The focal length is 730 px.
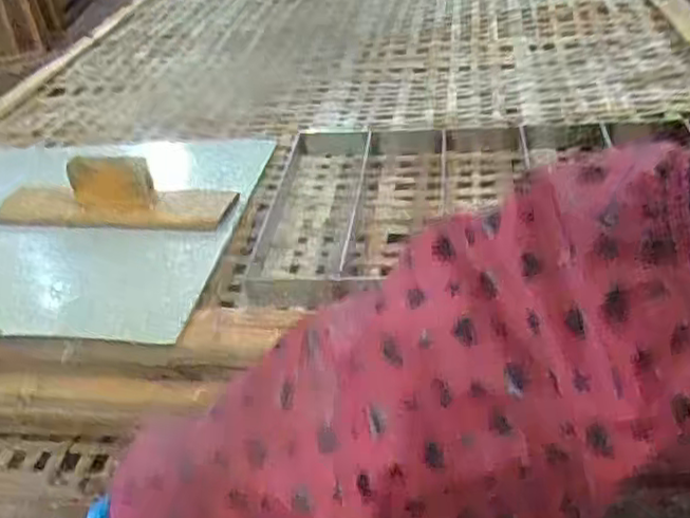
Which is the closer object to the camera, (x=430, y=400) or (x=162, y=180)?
(x=430, y=400)

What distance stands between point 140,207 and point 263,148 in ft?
0.460

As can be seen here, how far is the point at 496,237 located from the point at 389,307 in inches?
1.85

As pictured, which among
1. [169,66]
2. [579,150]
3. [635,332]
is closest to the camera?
[635,332]

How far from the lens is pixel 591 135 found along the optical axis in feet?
1.856

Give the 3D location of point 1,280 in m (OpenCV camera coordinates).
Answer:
(-0.227, 0.014, 0.473)

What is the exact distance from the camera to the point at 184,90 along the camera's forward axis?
825 mm

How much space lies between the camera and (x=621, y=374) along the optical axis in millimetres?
227

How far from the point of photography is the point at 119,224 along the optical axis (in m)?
0.518

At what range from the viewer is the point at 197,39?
0.982 metres

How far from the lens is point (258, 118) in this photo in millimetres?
713

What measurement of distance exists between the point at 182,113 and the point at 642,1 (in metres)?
0.551

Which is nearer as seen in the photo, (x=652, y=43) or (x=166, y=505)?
(x=166, y=505)

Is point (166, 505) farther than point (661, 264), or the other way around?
point (166, 505)

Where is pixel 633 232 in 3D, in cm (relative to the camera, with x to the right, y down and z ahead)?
(8.9, -0.8, 23.2)

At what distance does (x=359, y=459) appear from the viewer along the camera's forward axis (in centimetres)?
27.2

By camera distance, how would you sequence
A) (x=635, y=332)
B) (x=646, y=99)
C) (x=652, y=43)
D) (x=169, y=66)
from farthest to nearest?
(x=169, y=66) → (x=652, y=43) → (x=646, y=99) → (x=635, y=332)

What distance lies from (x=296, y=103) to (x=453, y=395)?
0.511 meters

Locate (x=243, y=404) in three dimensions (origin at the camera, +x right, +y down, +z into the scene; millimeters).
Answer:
(-40, 57, 284)

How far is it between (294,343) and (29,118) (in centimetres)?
60.1

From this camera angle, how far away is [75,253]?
48.8 centimetres

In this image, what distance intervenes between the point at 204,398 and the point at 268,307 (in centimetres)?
6.5

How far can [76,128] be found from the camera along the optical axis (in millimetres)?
743
